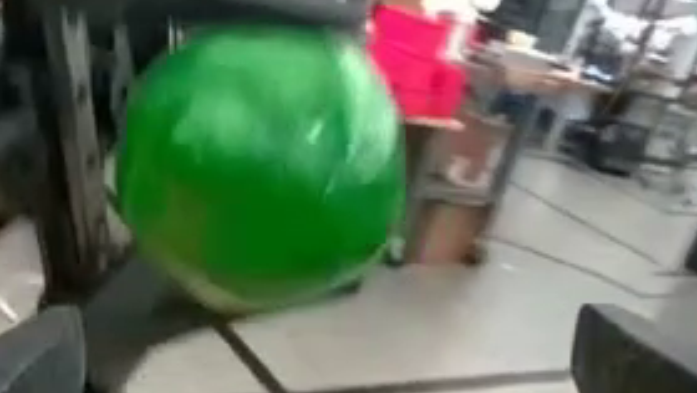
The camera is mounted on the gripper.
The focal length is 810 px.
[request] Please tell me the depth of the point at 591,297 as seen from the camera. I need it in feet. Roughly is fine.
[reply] Roughly 14 ft.
